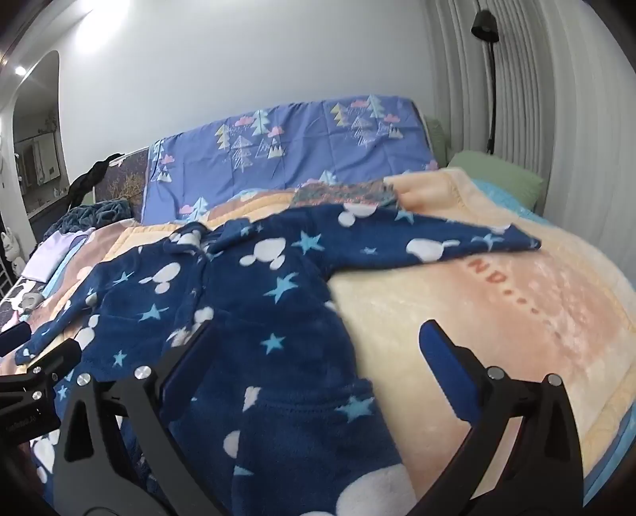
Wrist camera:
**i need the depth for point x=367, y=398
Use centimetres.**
16.1 centimetres

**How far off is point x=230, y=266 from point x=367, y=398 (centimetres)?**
29.3 centimetres

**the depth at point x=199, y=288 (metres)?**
0.329 metres

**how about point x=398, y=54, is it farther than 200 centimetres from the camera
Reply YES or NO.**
NO

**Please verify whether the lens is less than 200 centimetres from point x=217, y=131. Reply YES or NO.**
YES

